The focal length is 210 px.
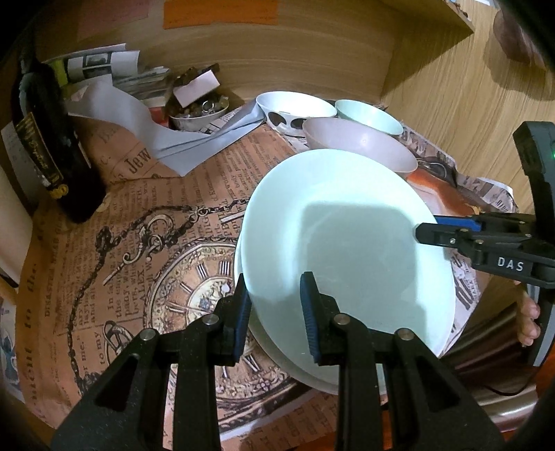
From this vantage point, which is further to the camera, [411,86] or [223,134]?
[411,86]

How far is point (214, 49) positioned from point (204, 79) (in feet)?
0.29

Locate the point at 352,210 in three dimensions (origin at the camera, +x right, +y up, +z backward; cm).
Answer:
(6.4, 1.2, -17.3)

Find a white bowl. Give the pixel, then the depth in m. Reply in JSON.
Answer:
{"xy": [295, 109], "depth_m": 0.380}

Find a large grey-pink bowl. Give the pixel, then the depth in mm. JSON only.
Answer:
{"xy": [361, 146], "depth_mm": 303}

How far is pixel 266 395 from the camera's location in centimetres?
10.7

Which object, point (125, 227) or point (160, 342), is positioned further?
point (125, 227)

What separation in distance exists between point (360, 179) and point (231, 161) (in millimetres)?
172

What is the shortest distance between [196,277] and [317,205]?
0.369 ft

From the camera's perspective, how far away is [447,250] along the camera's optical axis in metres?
0.15

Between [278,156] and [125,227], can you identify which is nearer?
[125,227]

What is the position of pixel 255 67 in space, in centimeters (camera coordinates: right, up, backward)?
(-4.2, 30.6, -33.6)

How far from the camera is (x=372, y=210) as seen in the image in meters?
0.18

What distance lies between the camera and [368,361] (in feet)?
0.17

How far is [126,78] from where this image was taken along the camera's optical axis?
0.18m

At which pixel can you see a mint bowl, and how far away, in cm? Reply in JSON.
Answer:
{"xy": [368, 116], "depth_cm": 40.0}

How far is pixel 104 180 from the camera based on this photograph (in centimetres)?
21.3

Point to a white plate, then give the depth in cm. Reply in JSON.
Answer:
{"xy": [312, 378], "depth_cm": 9.2}

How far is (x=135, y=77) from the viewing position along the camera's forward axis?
19.0 centimetres

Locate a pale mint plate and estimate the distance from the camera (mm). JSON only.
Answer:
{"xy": [347, 243], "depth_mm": 161}

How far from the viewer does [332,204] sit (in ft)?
0.56

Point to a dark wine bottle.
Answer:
(52, 149)

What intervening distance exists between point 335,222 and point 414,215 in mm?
88
